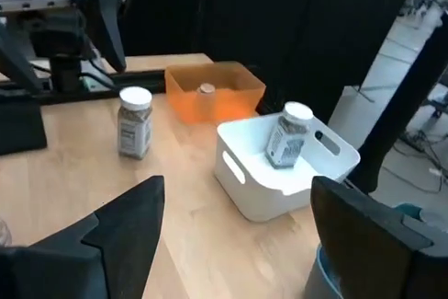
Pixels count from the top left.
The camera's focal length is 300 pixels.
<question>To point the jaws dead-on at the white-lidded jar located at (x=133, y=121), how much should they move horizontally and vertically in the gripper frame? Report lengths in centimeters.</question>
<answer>Move 11.9 cm to the left and 7.7 cm down.</answer>
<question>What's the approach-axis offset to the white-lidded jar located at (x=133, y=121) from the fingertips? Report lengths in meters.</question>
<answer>0.309 m from the fingertips.</answer>
